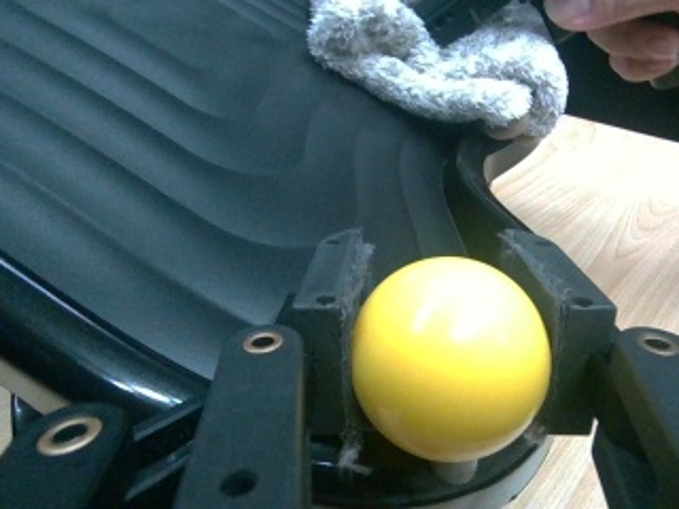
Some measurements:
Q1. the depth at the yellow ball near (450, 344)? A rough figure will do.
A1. About 0.07 m from the camera.

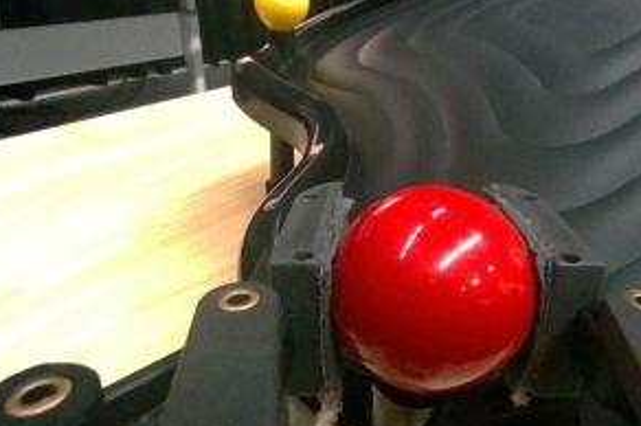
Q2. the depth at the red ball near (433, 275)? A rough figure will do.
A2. About 0.07 m from the camera.

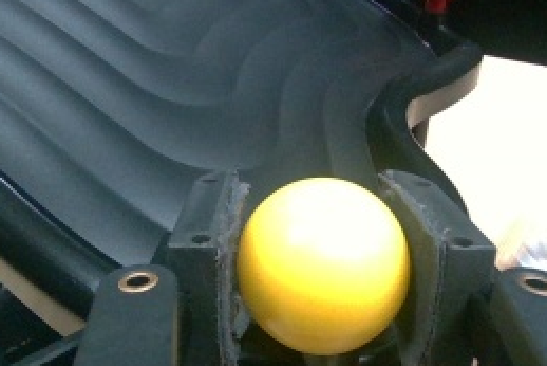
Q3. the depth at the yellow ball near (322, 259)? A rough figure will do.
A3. About 0.08 m from the camera.

